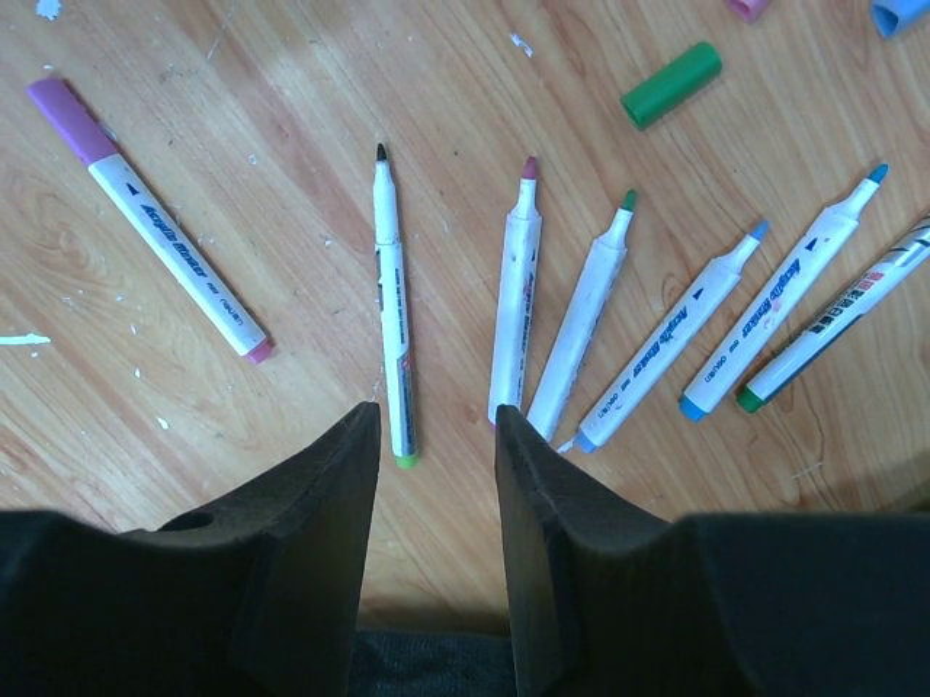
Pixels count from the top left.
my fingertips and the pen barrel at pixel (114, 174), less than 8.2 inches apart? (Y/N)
Y
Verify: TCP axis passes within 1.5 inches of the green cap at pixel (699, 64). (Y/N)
N
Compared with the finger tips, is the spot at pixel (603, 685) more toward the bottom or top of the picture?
bottom
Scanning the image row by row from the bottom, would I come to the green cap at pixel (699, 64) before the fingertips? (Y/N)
N
